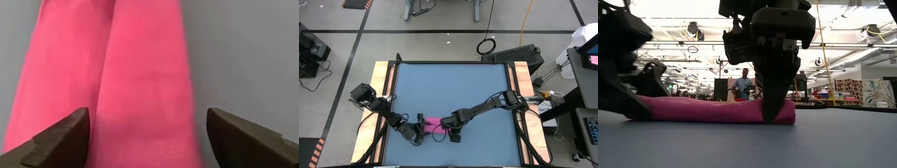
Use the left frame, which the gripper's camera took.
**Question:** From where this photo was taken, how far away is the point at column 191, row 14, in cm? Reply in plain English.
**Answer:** 17.7 cm from the camera.

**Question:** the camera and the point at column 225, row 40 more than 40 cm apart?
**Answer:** No.

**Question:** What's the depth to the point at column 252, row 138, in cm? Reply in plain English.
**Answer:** 7.8 cm or so.

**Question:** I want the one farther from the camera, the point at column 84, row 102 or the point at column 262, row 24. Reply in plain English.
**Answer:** Farther: the point at column 262, row 24

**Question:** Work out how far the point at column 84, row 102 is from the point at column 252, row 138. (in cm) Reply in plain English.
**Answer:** The distance is about 8.2 cm.

